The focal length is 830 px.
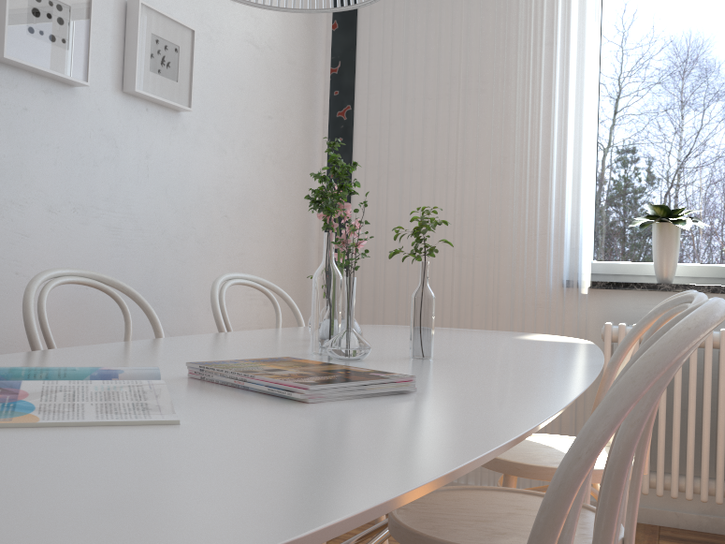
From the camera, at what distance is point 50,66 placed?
208 cm

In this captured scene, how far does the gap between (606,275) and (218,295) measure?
1.94m

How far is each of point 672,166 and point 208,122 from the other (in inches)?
76.6

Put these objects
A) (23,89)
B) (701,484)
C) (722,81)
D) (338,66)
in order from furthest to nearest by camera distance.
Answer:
(338,66) > (722,81) > (701,484) > (23,89)

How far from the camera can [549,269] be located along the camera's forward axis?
3382 millimetres

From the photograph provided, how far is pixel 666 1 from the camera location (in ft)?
11.6

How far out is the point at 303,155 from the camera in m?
3.62

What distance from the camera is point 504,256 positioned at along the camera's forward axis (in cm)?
342

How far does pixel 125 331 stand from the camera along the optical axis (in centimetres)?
189

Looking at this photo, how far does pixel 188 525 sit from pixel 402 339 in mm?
1551

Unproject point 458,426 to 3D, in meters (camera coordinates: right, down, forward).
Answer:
(0.10, 0.16, 0.88)

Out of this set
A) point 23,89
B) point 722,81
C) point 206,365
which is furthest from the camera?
point 722,81

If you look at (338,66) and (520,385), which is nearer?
(520,385)

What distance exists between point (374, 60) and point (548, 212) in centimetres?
101

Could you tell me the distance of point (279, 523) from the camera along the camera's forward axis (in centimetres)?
52

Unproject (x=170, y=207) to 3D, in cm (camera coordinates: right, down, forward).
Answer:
(-62, -21, 268)

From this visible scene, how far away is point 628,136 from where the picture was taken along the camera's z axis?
3581 mm

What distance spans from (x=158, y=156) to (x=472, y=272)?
1.47m

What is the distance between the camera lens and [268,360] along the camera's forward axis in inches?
49.1

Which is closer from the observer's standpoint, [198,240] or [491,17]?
[198,240]

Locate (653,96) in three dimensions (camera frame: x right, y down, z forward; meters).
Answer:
(1.23, -0.74, 3.55)

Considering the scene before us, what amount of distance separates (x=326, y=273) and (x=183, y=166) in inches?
52.8

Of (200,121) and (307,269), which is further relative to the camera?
(307,269)
